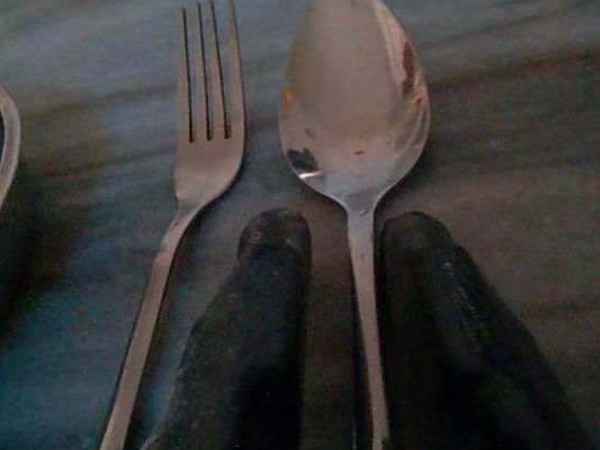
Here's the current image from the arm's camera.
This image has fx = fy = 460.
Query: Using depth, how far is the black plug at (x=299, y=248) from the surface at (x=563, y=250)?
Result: I can't answer that: there isn't a black plug in the photo.
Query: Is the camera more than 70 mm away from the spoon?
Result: yes
